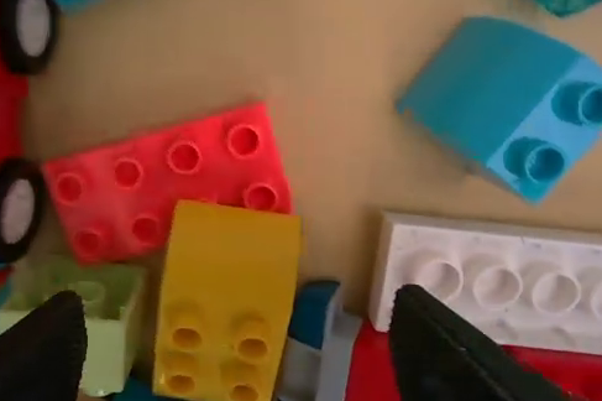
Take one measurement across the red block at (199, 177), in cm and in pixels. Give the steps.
Physical span ≈ 6.2 cm
Edges: (61, 219), (279, 154)
Span in pixels = √((279 - 61)² + (219 - 154)²) = 227 px
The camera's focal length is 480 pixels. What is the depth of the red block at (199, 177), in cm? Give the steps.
Distance = focal length × physical span / span in pixels = 480 × 6.2 / 227 = 13.1 cm
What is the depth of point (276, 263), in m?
0.114
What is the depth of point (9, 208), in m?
0.115
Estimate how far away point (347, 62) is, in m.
0.134
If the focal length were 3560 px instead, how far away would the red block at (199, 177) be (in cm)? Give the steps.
Distance = focal length × physical span / span in pixels = 3560 × 6.2 / 227 = 97.2 cm
